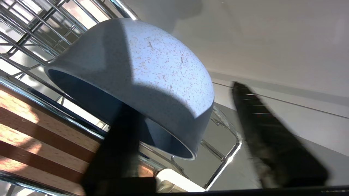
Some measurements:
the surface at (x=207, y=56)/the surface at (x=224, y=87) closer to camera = surface at (x=207, y=56)
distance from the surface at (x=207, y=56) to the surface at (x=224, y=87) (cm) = 10.1
